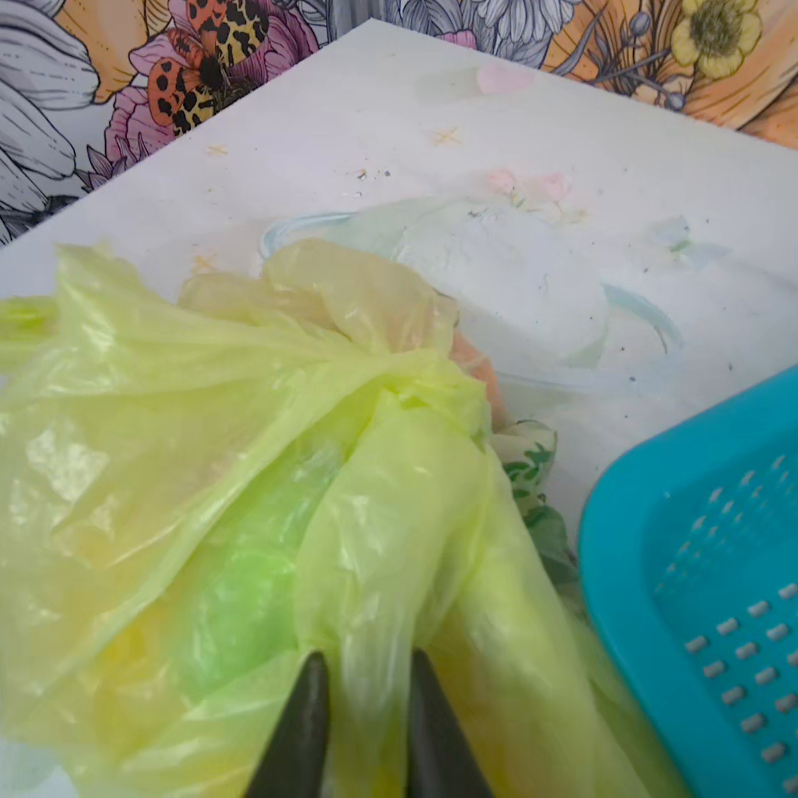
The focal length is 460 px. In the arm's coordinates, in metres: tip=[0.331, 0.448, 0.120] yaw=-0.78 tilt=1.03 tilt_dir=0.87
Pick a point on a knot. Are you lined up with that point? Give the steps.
Knot: pixel (399, 387)
Where the gripper would land if it went straight down: (359, 675)
Error right in the image ≈ 0.012 m
Error up in the image ≈ 0.055 m
Image right, in the arm's axes = (cos(yaw), sin(yaw)) = (cos(-0.78), sin(-0.78)) = (0.711, -0.703)
Image up, in the arm's axes = (-sin(yaw), cos(yaw)) = (0.703, 0.711)
Move = error right * image right + error up * image up = 0.012 * (0.711, -0.703) + 0.055 * (0.703, 0.711) = (0.047, 0.031) m
New position = tip + move = (0.331, 0.448) + (0.047, 0.031) = (0.378, 0.479) m
Length of the move = sqrt(0.047^2 + 0.031^2) = 0.056 m
Lined up (within 0.02 m)? 0.056 >= 0.02, so no
